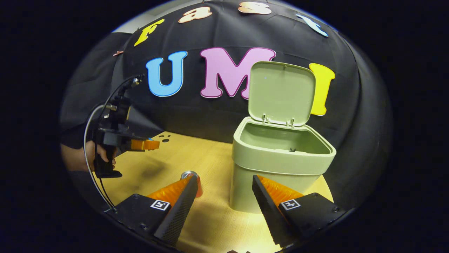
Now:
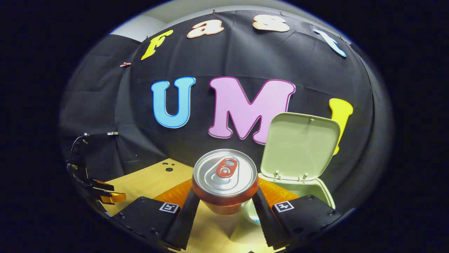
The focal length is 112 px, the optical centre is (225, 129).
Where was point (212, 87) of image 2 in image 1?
[203, 56]
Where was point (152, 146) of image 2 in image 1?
[147, 121]
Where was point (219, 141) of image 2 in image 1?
[211, 101]
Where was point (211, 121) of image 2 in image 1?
[203, 84]
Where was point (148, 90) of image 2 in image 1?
[143, 68]
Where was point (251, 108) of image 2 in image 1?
[238, 69]
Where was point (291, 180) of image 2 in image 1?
[279, 124]
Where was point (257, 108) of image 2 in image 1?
[243, 69]
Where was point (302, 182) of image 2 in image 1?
[291, 127]
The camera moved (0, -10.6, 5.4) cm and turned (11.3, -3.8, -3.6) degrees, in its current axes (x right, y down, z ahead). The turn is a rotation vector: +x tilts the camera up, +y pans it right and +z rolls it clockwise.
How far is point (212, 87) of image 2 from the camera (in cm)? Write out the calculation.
Match in image 1: (203, 56)
Lens distortion: too large to triangulate
Depth by eye ≈ 45.7 cm
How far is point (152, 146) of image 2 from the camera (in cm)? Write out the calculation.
Match in image 1: (147, 121)
Lens distortion: too large to triangulate
Depth by eye ≈ 72.5 cm
